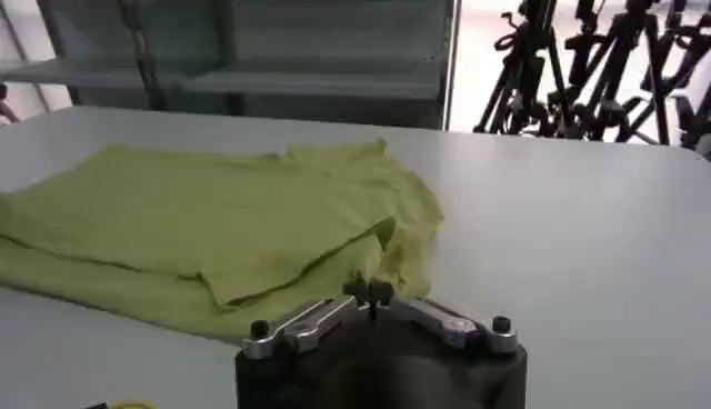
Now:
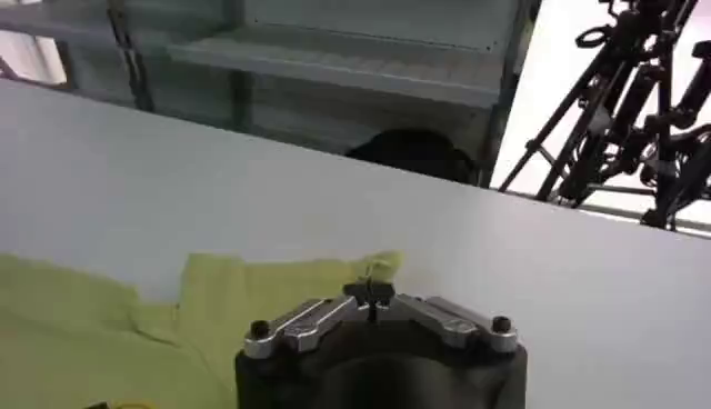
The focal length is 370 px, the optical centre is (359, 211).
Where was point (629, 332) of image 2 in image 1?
[476, 168]
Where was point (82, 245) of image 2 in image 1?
[209, 167]
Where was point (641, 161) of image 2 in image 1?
[552, 128]
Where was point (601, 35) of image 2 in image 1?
[511, 39]
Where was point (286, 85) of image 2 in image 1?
[274, 104]
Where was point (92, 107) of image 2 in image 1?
[167, 115]
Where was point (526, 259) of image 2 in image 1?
[434, 151]
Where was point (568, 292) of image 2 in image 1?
[452, 159]
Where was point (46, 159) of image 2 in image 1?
[161, 140]
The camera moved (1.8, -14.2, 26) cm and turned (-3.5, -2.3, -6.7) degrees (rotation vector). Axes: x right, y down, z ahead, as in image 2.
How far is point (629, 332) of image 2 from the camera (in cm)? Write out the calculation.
Match in image 1: (476, 168)
Lens distortion: small
Without the rotation = (476, 168) rotated by (3.5, 2.3, 6.7) degrees = (499, 159)
Shift in y = 159 - 332 = -173 px
Pixels from centre = 159 - 211 = -52 px
Depth = (focal length * move down - pixels from centre * move ahead) / shift = (370 * (-14.2) - (-52) * 26) / (-173) = (-5254 - (-1352)) / (-173) = -3902 / (-173) = 22.6 cm
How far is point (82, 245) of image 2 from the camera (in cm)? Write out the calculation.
Match in image 1: (209, 167)
Lens distortion: small
Without the rotation = (209, 167) rotated by (3.5, 2.3, 6.7) degrees = (232, 128)
Shift in x = 232 - 82 = 150 px
Pixels from centre = 232 - 359 = -127 px
Depth = (focal length * move right - pixels from centre * move ahead) / shift = (370 * 1.8 - (-127) * 26) / 150 = (666 - (-3302)) / 150 = 3968 / 150 = 26.5 cm
